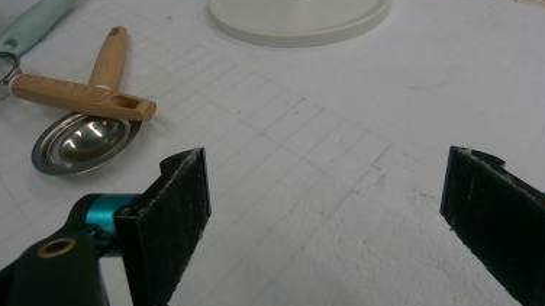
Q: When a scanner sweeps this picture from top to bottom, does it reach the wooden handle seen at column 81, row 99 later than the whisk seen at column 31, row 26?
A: Yes.
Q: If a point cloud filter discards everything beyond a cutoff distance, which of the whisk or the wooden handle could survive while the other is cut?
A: The wooden handle.
